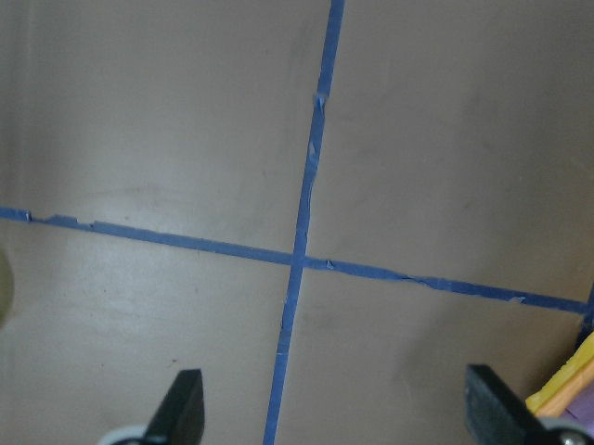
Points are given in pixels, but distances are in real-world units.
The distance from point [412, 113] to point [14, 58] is 31.9 centimeters.
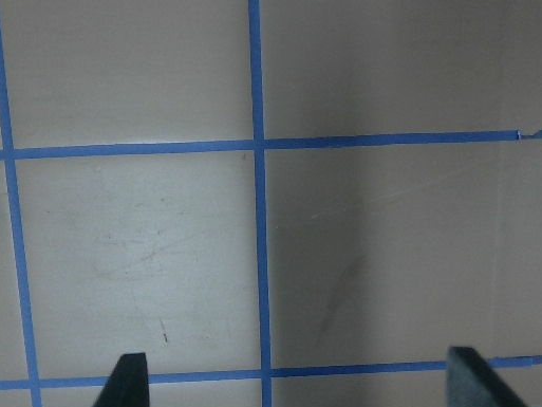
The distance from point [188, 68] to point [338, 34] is 14.3 centimeters.
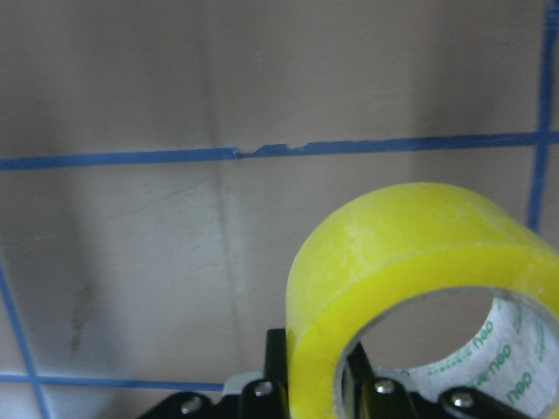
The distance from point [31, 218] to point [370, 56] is 33.1 centimeters.
